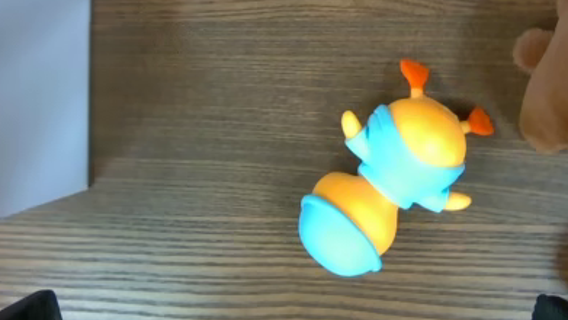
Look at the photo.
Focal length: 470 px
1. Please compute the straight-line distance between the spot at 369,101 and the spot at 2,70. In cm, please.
19.1 cm
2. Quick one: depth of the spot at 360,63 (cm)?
26.9 cm
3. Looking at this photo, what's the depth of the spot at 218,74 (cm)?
28.2 cm
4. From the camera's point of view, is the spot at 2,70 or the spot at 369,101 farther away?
the spot at 369,101
